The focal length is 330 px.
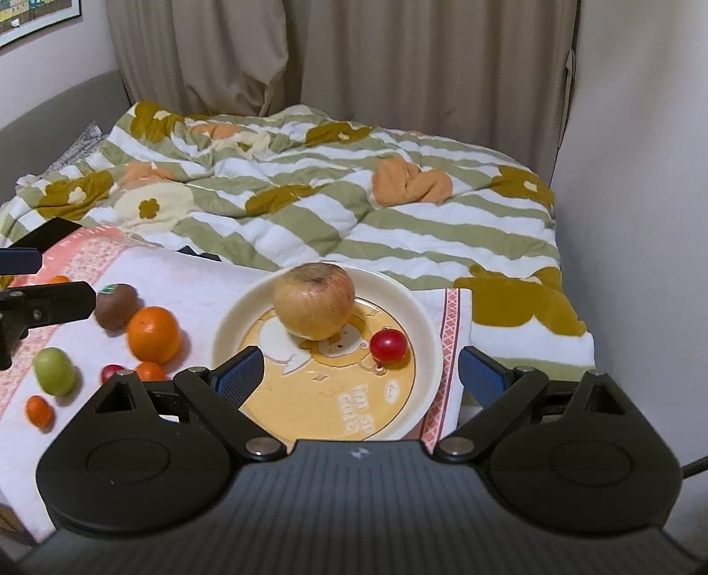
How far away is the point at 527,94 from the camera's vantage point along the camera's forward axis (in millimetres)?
1038

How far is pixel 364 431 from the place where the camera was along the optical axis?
0.24 metres

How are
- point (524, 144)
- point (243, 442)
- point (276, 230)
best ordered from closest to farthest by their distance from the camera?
point (243, 442) → point (276, 230) → point (524, 144)

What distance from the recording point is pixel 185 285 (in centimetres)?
36.0

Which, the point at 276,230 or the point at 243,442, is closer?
the point at 243,442

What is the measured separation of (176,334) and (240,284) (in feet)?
0.34

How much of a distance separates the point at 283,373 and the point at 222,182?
75.3 centimetres

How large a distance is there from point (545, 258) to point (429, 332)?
49.7 centimetres

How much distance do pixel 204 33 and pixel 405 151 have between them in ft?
3.41

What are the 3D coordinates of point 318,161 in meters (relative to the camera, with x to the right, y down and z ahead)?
(-0.118, -0.331, 0.950)

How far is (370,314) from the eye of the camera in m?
0.33

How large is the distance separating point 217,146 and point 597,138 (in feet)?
3.89

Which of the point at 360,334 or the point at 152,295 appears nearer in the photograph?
the point at 360,334

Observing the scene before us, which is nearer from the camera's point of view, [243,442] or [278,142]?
[243,442]

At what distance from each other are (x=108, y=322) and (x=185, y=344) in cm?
10.4

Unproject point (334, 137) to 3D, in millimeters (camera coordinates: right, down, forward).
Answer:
(-84, -480, 1114)

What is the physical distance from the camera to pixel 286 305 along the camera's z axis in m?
0.27

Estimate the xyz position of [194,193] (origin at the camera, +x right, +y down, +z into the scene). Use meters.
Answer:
(-0.444, -0.215, 0.804)

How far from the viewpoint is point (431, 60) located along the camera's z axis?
1059 mm

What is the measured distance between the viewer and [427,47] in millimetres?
1016

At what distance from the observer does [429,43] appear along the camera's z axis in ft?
3.29

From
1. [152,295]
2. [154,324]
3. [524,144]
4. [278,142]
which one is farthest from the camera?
[524,144]

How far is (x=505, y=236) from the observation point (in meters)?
0.71
